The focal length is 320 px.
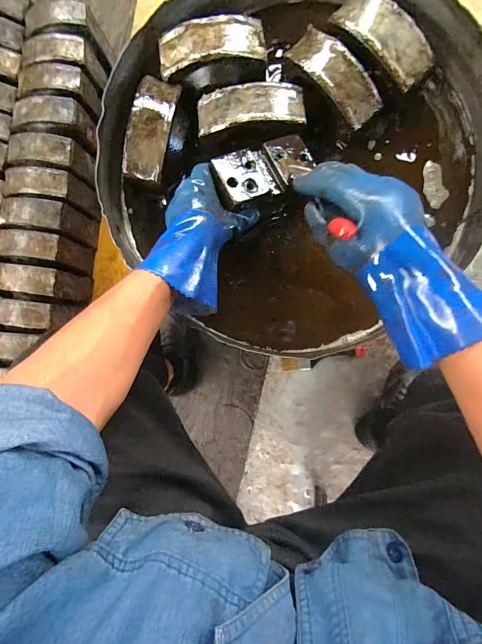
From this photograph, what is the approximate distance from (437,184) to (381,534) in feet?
1.652

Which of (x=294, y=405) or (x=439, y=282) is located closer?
(x=439, y=282)

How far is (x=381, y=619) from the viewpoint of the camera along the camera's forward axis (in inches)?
9.07

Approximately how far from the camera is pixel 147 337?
0.346m

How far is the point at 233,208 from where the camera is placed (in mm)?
447

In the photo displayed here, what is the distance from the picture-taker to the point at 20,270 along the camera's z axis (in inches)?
29.53

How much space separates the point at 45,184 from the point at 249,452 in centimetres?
81.3

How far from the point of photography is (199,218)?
1.366 feet

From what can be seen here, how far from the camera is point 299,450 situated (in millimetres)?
826

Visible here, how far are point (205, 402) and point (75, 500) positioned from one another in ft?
2.167

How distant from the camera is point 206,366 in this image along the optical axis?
0.859 metres

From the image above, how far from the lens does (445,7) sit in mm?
468

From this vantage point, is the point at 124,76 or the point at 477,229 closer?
the point at 477,229

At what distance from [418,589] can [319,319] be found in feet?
1.302

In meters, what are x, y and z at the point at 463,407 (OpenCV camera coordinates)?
(0.200, 0.077, 0.291)

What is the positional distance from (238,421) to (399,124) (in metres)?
0.710

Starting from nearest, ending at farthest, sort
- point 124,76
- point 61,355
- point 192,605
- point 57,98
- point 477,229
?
1. point 192,605
2. point 61,355
3. point 477,229
4. point 124,76
5. point 57,98

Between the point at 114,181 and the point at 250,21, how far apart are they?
1.021 feet

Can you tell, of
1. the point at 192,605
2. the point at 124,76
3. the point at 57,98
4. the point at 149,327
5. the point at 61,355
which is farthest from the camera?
the point at 57,98

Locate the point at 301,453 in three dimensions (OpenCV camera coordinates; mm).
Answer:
(155, 335, 826)

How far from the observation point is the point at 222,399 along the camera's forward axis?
0.859m

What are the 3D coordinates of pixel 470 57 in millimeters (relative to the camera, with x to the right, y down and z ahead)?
(329, -379, 466)

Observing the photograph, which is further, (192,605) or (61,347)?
(61,347)
